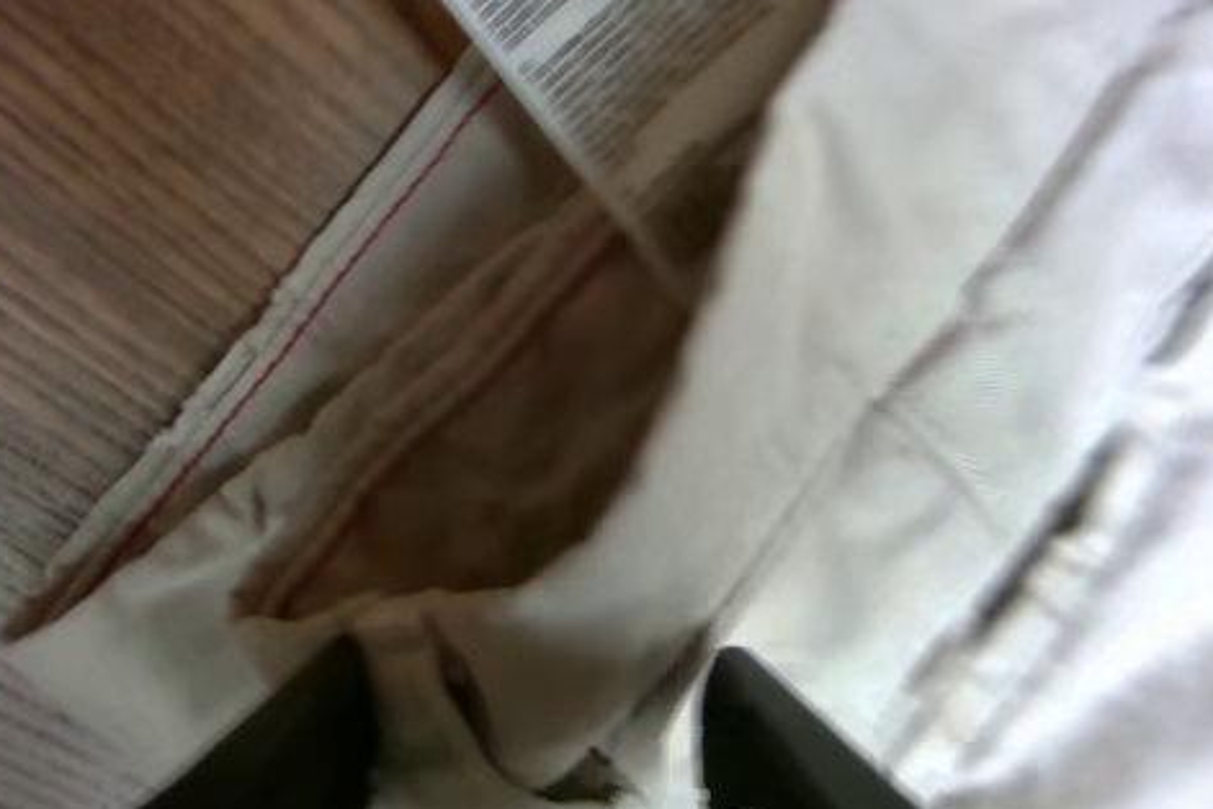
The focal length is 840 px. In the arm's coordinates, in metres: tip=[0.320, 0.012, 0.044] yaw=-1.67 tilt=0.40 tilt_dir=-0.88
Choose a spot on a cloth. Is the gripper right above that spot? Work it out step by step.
Cloth: at (964, 470)
Where the gripper would land: (477, 570)
Gap right in the picture: about 0.085 m
Gap up in the picture: about 0.011 m
Picture right, in the arm's axes = (cos(yaw), sin(yaw)) = (cos(-1.67), sin(-1.67)) = (-0.099, -0.995)
Picture up, in the arm's axes = (-sin(yaw), cos(yaw)) = (0.995, -0.099)
Move = gap right * picture right + gap up * picture up = 0.085 * (-0.099, -0.995) + 0.011 * (0.995, -0.099) = (0.003, -0.086) m
Target = tip + move = (0.320, 0.012) + (0.003, -0.086) = (0.323, -0.074) m
Length of the move = sqrt(0.003^2 + (-0.086)^2) = 0.086 m
Lined up (within 0.02 m)? 0.086 >= 0.02, so no
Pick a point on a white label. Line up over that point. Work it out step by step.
White label: at (637, 19)
Where the gripper would land: (477, 570)
Gap right in the picture: about 0.023 m
Gap up in the picture: about 0.081 m
Picture right, in the arm's axes = (cos(yaw), sin(yaw)) = (cos(-1.67), sin(-1.67)) = (-0.099, -0.995)
Picture up, in the arm's axes = (-sin(yaw), cos(yaw)) = (0.995, -0.099)
Move = gap right * picture right + gap up * picture up = 0.023 * (-0.099, -0.995) + 0.081 * (0.995, -0.099) = (0.078, -0.031) m
Target = tip + move = (0.320, 0.012) + (0.078, -0.031) = (0.398, -0.019) m
Length of the move = sqrt(0.078^2 + (-0.031)^2) = 0.084 m
Lined up to begin with (within 0.02 m)? 0.084 >= 0.02, so no
